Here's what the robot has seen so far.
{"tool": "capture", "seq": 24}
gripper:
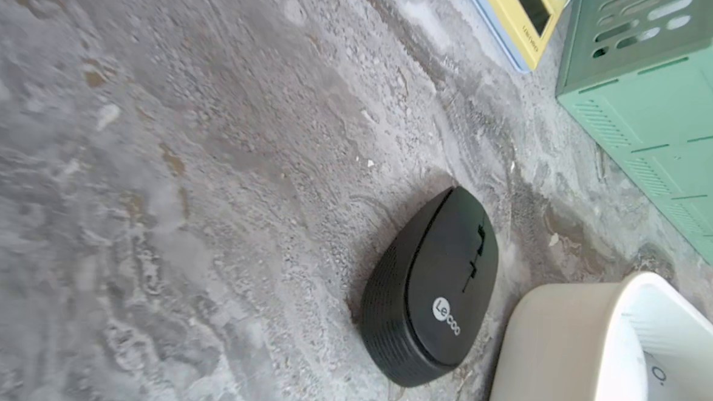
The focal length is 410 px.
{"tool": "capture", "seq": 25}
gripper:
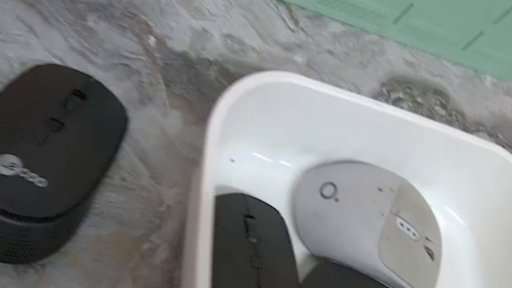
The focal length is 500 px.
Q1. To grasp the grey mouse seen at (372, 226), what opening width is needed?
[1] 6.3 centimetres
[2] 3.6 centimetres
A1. [1]

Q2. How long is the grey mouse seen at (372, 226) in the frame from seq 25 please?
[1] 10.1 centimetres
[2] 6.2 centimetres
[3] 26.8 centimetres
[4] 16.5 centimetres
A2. [1]

